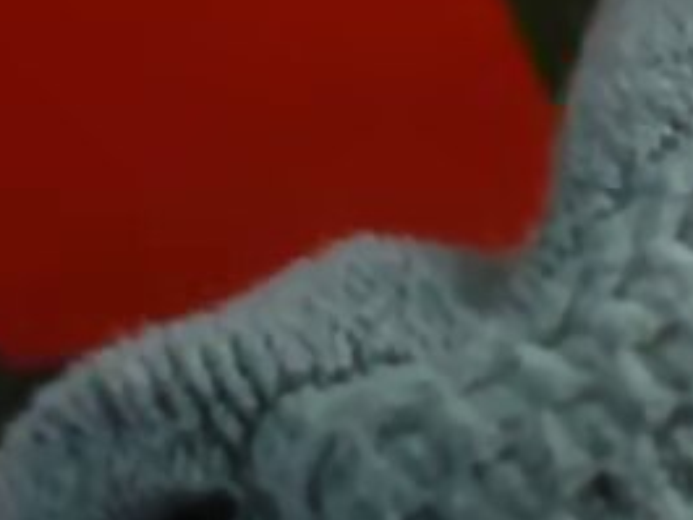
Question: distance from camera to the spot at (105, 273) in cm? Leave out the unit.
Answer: 59.5

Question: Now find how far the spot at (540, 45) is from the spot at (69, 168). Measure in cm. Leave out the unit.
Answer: 16.6

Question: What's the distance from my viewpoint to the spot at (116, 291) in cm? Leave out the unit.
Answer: 60.2

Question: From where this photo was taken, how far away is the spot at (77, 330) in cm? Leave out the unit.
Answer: 61.4

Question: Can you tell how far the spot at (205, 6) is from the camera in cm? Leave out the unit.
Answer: 51.2

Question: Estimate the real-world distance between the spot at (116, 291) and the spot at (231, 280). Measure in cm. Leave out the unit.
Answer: 4.2

